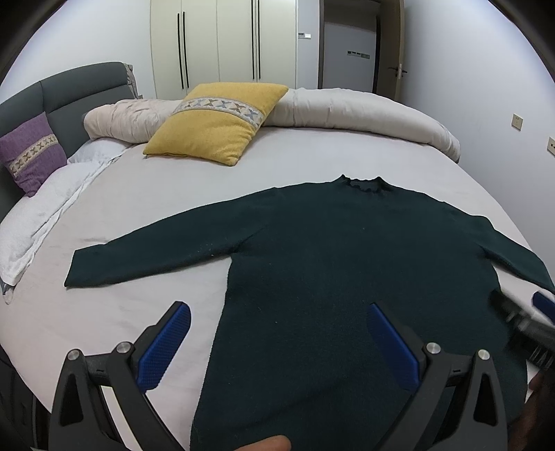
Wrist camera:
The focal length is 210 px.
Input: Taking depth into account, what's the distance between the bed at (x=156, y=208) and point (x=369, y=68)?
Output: 3.635 m
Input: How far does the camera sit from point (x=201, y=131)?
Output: 0.525 m
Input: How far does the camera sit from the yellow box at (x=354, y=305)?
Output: no yellow box in view
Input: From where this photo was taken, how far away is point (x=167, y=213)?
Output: 0.373 m
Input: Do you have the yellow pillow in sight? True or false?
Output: true
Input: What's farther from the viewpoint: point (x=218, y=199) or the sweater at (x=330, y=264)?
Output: point (x=218, y=199)
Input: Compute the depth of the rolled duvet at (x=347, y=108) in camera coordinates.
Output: 0.642 m
